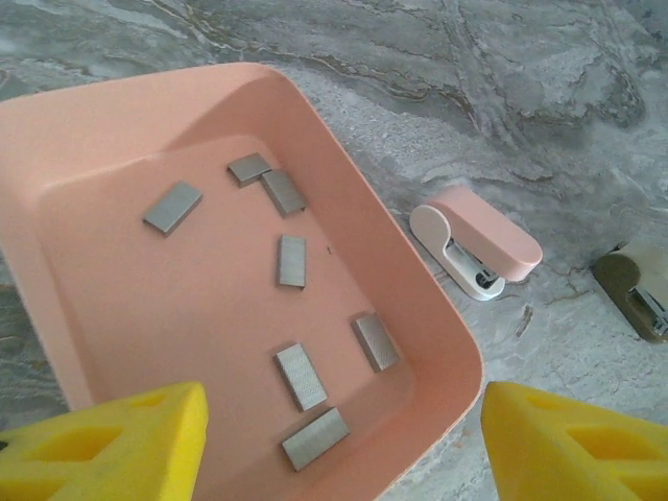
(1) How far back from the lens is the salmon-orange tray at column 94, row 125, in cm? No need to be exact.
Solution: about 17 centimetres
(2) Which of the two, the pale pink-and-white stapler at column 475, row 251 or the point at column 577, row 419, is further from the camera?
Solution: the pale pink-and-white stapler at column 475, row 251
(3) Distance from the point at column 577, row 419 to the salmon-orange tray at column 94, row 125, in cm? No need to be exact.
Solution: about 19 centimetres
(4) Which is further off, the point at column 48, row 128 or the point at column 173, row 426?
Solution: the point at column 48, row 128
